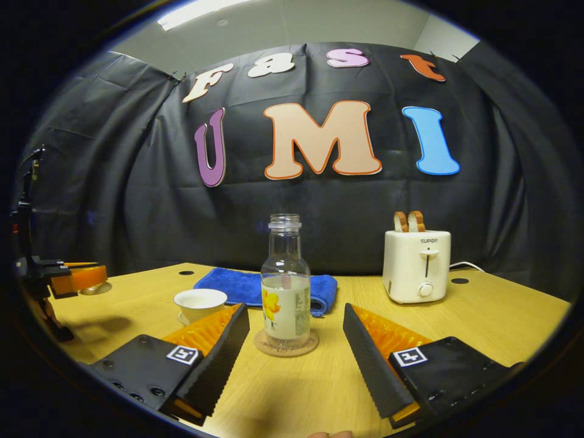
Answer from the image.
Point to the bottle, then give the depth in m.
(286, 286), 0.210 m
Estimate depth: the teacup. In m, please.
0.255 m
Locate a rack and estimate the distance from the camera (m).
Not in the image
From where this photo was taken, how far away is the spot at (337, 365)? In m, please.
0.173 m
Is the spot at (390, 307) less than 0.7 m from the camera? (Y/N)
Y
